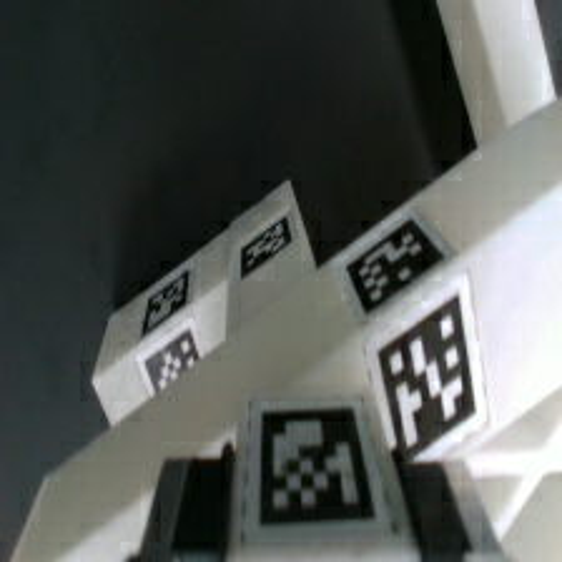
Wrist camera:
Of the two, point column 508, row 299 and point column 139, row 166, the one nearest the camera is point column 508, row 299.
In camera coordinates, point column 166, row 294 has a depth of 7 in.
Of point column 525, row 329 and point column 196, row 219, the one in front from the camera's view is point column 525, row 329.
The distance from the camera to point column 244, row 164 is 7 in.
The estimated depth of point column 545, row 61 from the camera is 6 in.
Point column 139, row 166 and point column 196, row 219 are 1 in apart.
